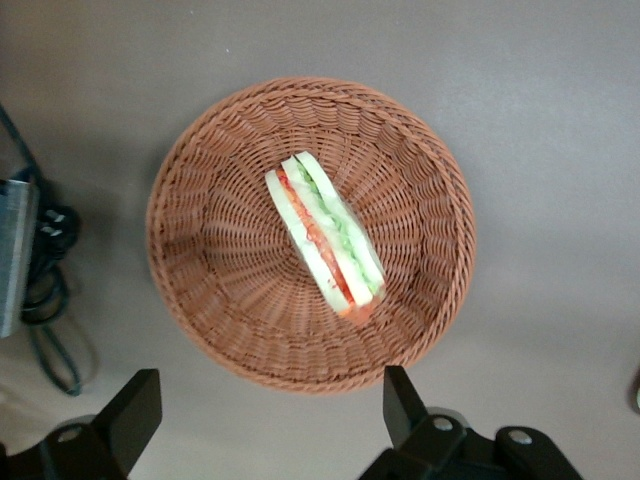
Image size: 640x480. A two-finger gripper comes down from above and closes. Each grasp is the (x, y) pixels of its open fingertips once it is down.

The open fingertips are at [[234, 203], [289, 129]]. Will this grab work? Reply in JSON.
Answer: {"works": false, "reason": "misses"}

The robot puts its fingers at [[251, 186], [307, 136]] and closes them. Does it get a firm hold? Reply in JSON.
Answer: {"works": false, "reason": "slips"}

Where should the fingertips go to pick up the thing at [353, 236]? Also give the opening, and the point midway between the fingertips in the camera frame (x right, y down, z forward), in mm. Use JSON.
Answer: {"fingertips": [[305, 291], [385, 234]], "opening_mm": 75, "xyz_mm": [16, 14, 292]}

